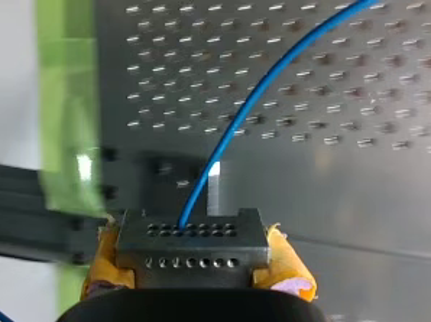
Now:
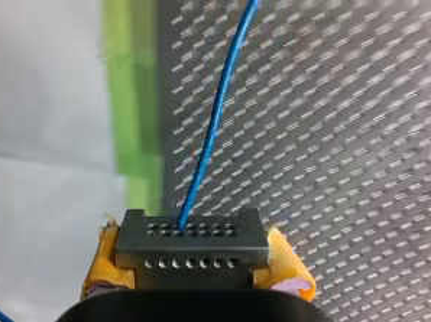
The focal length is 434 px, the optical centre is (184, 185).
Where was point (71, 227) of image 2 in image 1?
out of view
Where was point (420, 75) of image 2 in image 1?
out of view
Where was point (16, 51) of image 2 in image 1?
out of view
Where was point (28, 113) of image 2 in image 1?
out of view
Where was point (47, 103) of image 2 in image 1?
out of view
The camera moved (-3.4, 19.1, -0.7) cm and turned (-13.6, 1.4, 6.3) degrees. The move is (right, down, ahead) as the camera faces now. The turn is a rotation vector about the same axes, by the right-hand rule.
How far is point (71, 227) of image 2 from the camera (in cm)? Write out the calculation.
Same point in image 1: out of view, so can't triangulate
Estimated depth: about 52.6 cm
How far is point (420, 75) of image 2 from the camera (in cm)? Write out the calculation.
Same point in image 1: out of view, so can't triangulate
Estimated depth: about 35.4 cm
